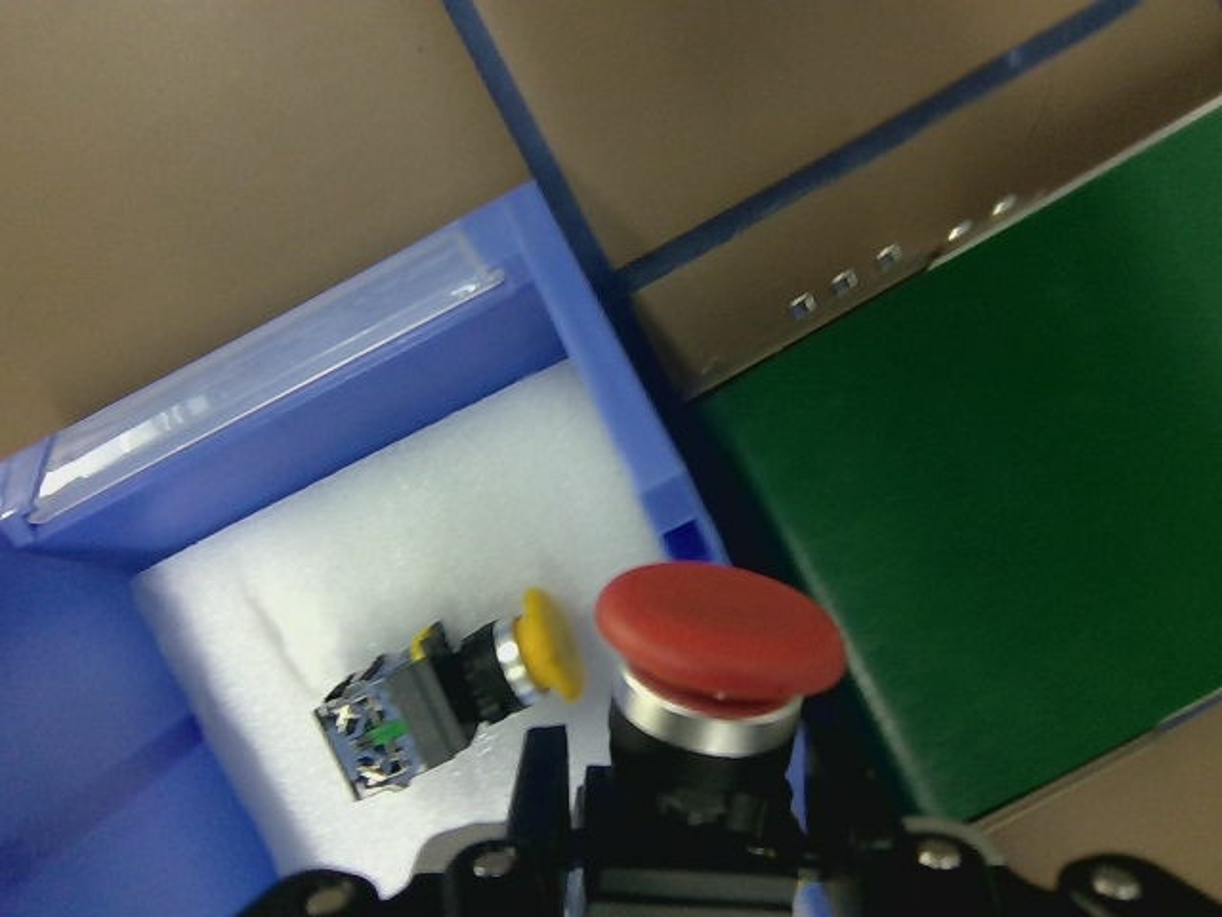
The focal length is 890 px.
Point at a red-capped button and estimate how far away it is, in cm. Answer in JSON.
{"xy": [701, 629], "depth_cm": 14.3}
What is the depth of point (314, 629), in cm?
31.2
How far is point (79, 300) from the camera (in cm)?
33.1
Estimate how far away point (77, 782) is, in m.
0.27
